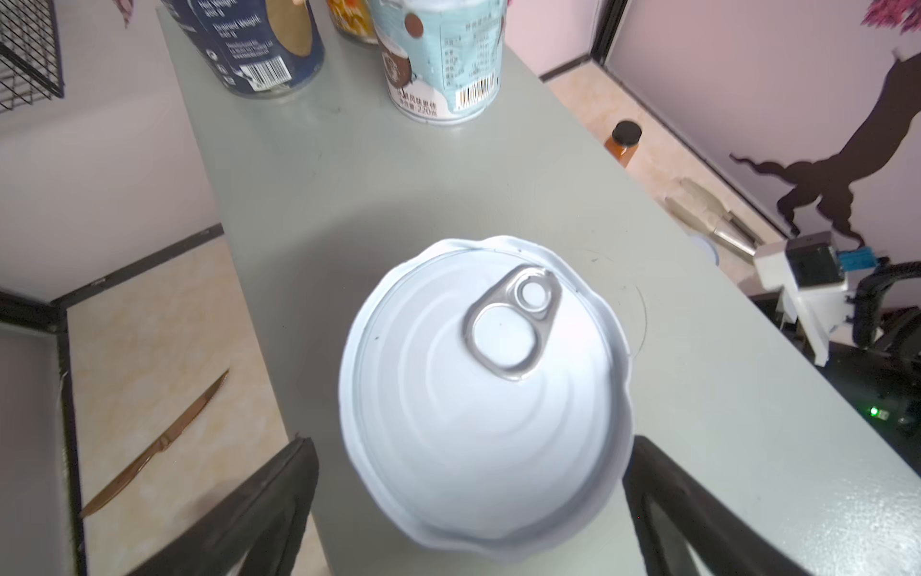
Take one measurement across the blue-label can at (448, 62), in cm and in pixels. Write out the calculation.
Real size: about 6.8 cm
Edge pixels: (383, 62), (501, 62)
Size in pixels = 501 - 383 = 118 px
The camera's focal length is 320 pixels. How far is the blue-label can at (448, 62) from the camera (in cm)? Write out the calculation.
Distance = focal length * real size / size in pixels = 320 * 6.8 / 118 = 18.4 cm
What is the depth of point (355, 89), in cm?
21.3
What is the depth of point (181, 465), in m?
0.43
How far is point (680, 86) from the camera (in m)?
0.67
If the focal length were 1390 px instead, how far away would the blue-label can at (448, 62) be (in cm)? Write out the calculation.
Distance = focal length * real size / size in pixels = 1390 * 6.8 / 118 = 80.1 cm
